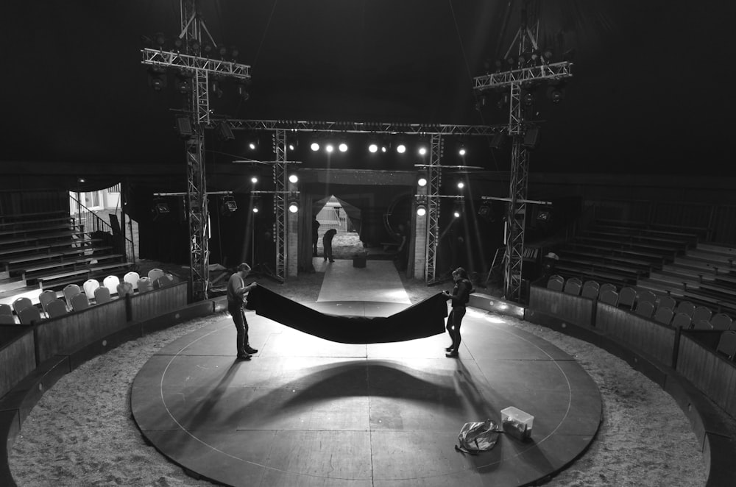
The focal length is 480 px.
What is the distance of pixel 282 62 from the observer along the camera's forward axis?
16312mm

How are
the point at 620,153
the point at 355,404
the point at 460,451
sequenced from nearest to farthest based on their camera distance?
the point at 460,451 < the point at 355,404 < the point at 620,153

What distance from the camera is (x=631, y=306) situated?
13.5m

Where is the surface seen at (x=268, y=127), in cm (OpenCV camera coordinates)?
(-379, -441, 1811)

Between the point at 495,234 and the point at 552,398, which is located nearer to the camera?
the point at 552,398

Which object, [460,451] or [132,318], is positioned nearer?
[460,451]

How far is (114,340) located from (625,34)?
15.5 metres

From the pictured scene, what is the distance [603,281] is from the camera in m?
16.5

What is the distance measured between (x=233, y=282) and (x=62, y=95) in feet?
36.9

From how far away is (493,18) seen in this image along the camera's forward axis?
14.2 meters

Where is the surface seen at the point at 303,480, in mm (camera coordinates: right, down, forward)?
(-828, 3043, 6125)

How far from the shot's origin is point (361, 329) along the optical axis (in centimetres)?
1005

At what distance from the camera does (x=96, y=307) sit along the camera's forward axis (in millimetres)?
10562

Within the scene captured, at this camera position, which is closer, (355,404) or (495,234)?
(355,404)

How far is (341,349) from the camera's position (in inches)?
430

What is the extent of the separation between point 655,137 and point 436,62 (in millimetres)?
8223

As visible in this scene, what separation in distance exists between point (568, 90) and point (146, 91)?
1456cm

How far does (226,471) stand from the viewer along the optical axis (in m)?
6.24

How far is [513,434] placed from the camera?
7160mm

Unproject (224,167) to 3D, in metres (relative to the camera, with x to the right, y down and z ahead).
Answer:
(-6.05, -3.20, 20.03)

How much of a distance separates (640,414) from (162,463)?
25.1 feet

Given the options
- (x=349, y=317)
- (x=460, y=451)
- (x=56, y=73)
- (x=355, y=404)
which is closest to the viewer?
(x=460, y=451)

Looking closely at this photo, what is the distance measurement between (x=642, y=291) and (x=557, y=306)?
2.77 m
